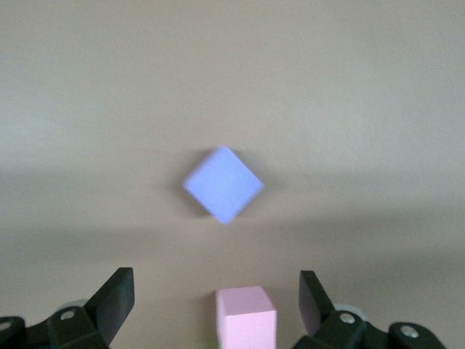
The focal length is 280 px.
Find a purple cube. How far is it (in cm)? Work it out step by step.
Position in the image: (224, 185)
Opposite edges: (202, 205), (244, 163)
Size in pixels = √((244 − 202)² + (205 − 163)²) = 59 px
Actual size ≈ 6.2 cm
Depth = focal length × actual size / size in pixels = 280 × 6.2 / 59 = 29.4 cm
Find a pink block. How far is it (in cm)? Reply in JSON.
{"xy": [246, 318], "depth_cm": 31.4}
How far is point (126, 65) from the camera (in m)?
0.33
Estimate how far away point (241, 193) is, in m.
0.30
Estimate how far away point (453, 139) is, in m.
0.41
